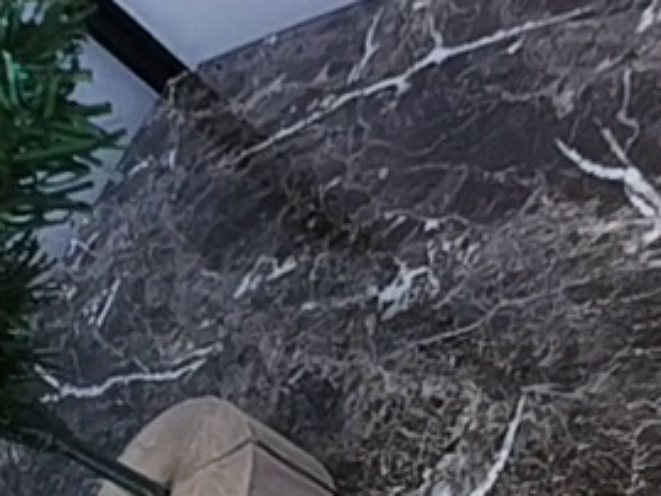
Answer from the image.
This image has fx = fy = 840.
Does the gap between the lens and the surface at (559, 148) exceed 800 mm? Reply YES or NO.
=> NO.
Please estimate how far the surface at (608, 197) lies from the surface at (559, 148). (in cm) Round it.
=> 4 cm.
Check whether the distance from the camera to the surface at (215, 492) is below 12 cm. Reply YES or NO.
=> NO.
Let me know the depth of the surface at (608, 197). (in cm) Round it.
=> 32 cm.
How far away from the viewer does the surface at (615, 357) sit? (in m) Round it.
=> 0.27 m.
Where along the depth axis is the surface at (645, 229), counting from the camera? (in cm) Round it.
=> 30 cm.
